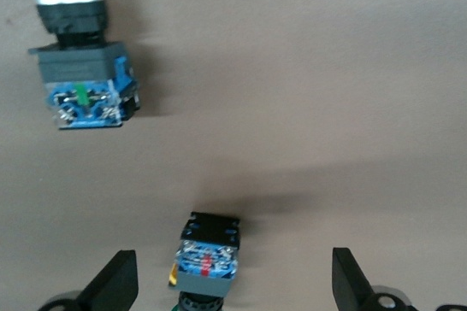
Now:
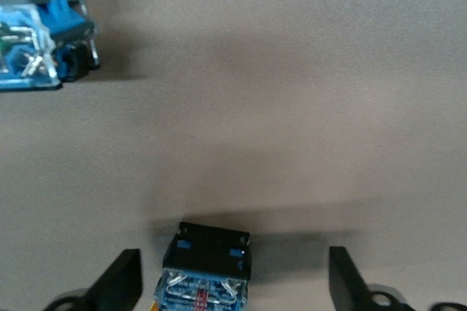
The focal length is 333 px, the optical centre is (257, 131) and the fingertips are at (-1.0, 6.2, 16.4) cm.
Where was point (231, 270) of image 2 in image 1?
[227, 242]
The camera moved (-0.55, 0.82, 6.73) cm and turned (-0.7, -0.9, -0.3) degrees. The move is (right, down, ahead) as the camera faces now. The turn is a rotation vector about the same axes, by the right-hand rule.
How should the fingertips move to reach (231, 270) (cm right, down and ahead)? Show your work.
Match in image 1: (227, 242)
Lens distortion: small
Without the rotation = (227, 242) rotated by (0.7, 0.9, 0.3) degrees = (232, 237)
Disparity in y = 237 - 270 = -33 px
Pixels from centre = 237 - 131 = 106 px
Depth = (focal length * move down - pixels from centre * move ahead) / disparity = (333 * 0.82 - 106 * 6.73) / (-33) = (273.06 - 713.38) / (-33) = -440.32 / (-33) = 13.3 cm
Right of the camera = (x - centre x) * depth / focal length = (231 - 257) * 13.3 / 333 = -1.0 cm
Down from the camera = (y - centre y) * depth / focal length = (270 - 131) * 13.3 / 333 = 5.6 cm
Offset = (right, down, depth) - fingertips = (-1.0, 5.6, 13.3) - (-1.0, 6.2, 16.4) = (0.0, -0.6, -3.1) cm
Between the fingers? maybe
